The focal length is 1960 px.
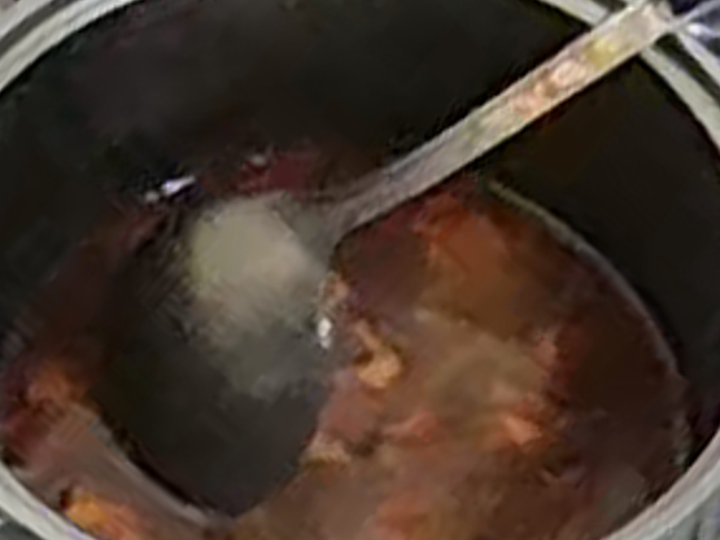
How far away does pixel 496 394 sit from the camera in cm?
59.8

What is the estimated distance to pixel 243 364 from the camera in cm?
55.1

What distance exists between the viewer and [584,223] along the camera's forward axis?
62.6cm

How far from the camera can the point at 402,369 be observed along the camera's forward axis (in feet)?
1.95

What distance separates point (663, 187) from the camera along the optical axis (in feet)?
1.89

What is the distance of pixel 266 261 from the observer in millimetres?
543

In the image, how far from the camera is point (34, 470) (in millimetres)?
569

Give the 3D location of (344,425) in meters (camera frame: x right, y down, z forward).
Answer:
(-0.004, 0.046, 0.575)

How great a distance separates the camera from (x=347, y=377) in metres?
0.59

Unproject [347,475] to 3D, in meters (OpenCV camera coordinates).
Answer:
(-0.004, 0.060, 0.566)

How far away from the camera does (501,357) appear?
0.60 meters

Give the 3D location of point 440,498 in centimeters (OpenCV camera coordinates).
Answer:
(2.3, 6.5, 55.3)
